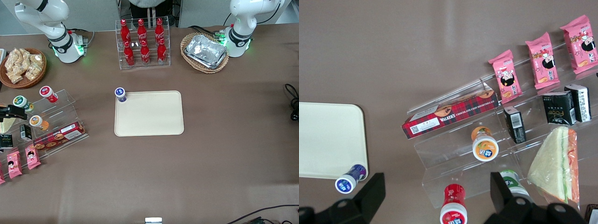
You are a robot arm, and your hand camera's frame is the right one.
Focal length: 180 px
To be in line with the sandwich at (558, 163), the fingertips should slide eight inches to the right.
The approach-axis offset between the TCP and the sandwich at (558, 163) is seven inches.
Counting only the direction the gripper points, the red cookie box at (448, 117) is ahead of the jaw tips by eleven inches.
